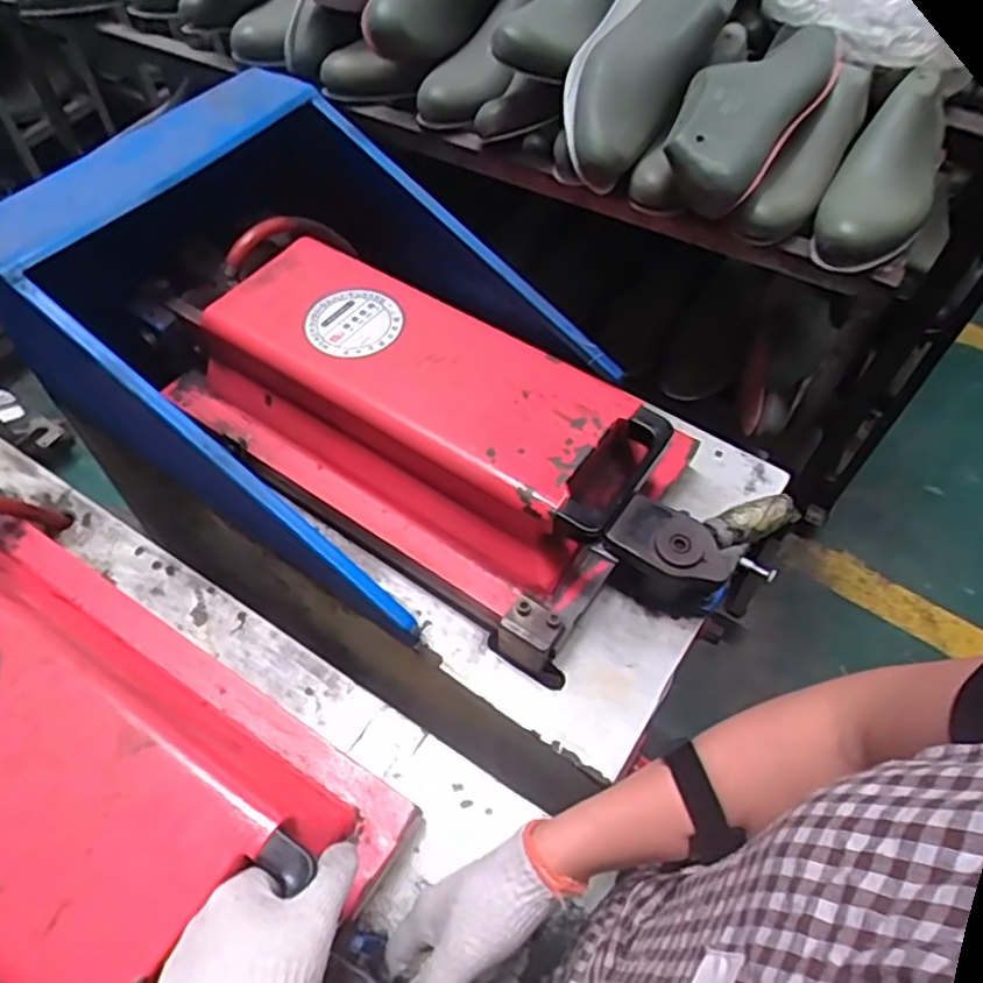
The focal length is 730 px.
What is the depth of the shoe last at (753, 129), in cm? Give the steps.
Edges: (825, 28), (687, 208)
True span ≈ 22.0 cm
Span in the image = √((825 - 687)² + (208 - 28)²) = 227 px
Distance from the camera = focal length × true span / span in the image = 730 × 22.0 / 227 = 70.7 cm
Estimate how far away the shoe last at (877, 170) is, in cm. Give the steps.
Edges: (939, 73), (824, 269)
True span ≈ 22.3 cm
Span in the image = √((939 - 824)² + (269 - 73)²) = 227 px
Distance from the camera = focal length × true span / span in the image = 730 × 22.3 / 227 = 71.7 cm
